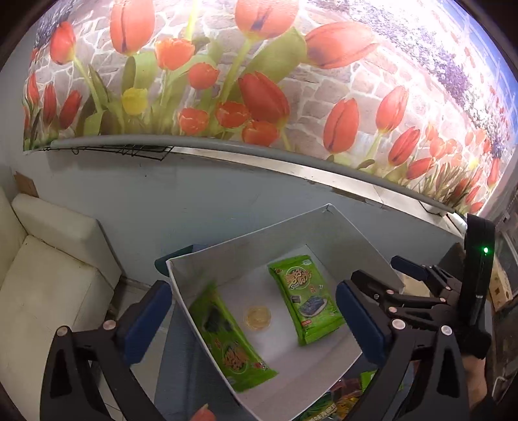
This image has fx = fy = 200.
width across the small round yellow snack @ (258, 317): 39 mm
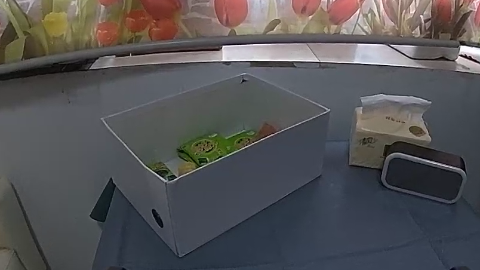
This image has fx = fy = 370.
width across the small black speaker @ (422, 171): 82 mm
